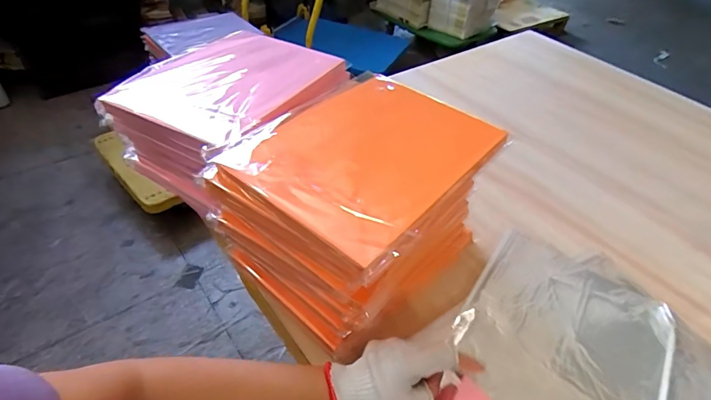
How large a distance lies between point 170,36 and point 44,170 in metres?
0.695

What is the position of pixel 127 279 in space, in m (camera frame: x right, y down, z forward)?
(-0.793, 0.276, 1.467)

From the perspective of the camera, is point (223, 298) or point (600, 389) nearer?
point (600, 389)

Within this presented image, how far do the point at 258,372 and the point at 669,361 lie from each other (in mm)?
535

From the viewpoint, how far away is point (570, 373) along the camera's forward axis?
54.3 centimetres

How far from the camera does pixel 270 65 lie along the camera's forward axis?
0.645 metres

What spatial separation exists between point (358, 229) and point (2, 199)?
5.460ft

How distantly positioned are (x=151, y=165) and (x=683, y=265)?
86.3 cm

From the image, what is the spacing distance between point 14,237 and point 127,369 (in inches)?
58.68

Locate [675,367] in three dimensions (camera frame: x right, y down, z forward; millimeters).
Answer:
(419, 220, 552)

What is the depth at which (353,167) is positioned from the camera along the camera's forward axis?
1.483 feet

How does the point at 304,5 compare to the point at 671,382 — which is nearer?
the point at 671,382

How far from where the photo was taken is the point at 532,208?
719 mm

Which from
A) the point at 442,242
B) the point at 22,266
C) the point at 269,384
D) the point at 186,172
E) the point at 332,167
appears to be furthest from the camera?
the point at 22,266

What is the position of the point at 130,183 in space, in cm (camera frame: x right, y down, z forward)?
(-83.9, -6.1, 157.3)

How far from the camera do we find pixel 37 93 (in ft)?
6.767

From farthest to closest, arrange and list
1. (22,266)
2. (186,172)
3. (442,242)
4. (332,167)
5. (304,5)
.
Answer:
(304,5)
(22,266)
(442,242)
(186,172)
(332,167)

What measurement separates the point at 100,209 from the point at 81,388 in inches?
59.81

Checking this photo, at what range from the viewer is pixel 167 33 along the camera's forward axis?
5.172 ft

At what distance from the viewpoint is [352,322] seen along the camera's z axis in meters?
0.464

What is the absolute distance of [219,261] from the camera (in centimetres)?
158.4

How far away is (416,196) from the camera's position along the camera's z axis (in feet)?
1.411

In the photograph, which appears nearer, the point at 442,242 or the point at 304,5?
the point at 442,242
